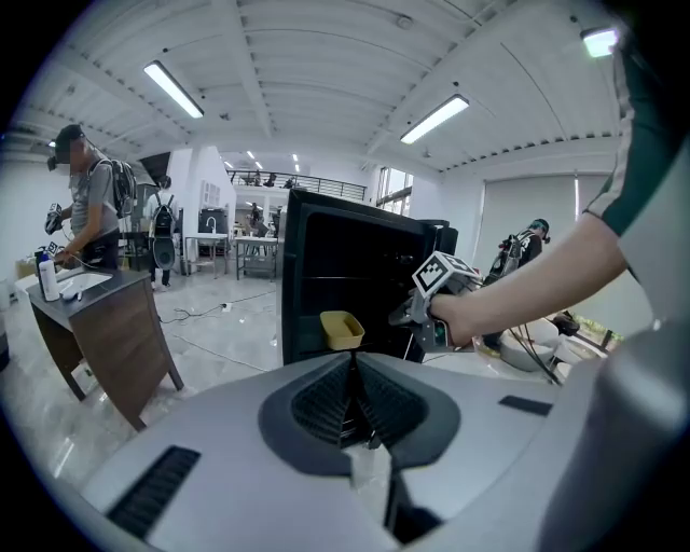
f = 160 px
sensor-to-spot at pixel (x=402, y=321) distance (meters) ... 0.32
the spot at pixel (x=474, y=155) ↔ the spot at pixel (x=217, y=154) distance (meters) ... 5.59
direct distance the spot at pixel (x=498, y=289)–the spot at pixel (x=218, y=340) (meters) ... 1.74
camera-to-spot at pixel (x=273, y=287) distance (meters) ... 2.58
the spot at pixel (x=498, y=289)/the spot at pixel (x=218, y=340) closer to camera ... spot at pixel (x=498, y=289)
